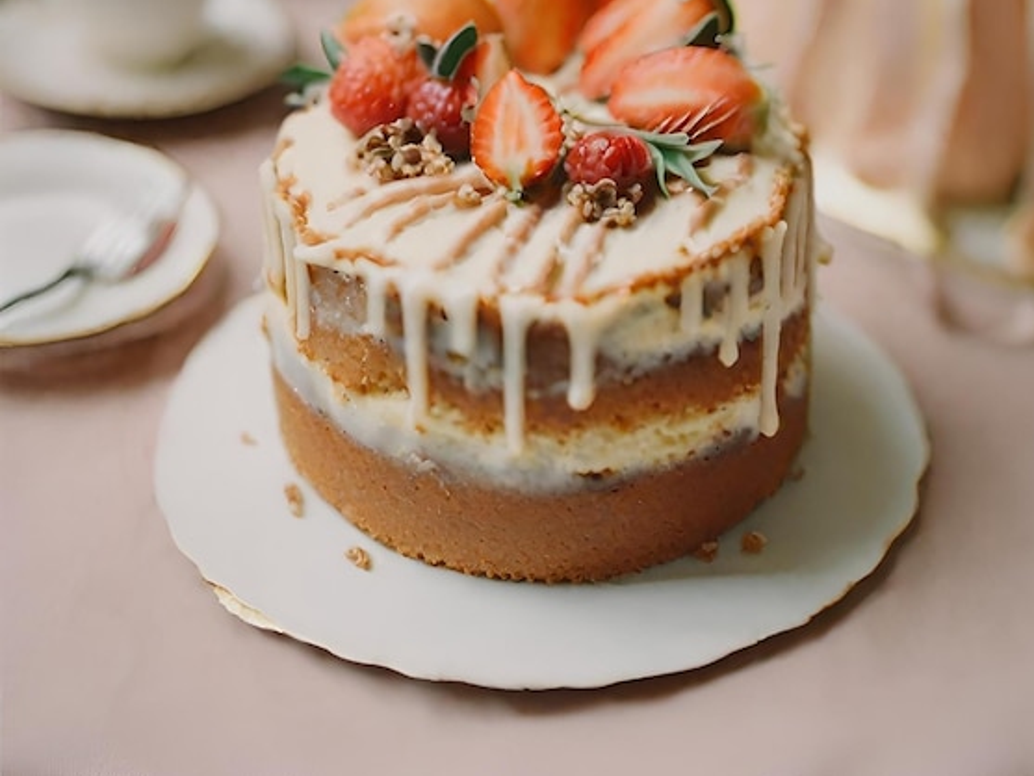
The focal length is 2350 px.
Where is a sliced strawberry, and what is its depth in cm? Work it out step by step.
Position in the image: (691, 95)
Edge pixels: (613, 86), (765, 106)
Apparent span = sqrt((765 - 613)**2 + (106 - 86)**2) = 153 px
Actual span ~ 4.2 cm
Distance = focal length * actual span / apparent span = 2350 * 4.2 / 153 = 64.5 cm
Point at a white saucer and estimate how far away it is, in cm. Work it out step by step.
Position in the image: (505, 615)
Edge pixels: (171, 531), (895, 537)
Apparent span = sqrt((895 - 171)**2 + (537 - 531)**2) = 724 px
Actual span ~ 19.8 cm
Distance = focal length * actual span / apparent span = 2350 * 19.8 / 724 = 64.3 cm
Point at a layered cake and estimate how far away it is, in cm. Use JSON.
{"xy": [541, 271], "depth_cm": 60.7}
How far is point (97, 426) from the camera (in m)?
0.706
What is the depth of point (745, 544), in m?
0.648
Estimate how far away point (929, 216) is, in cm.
83.8
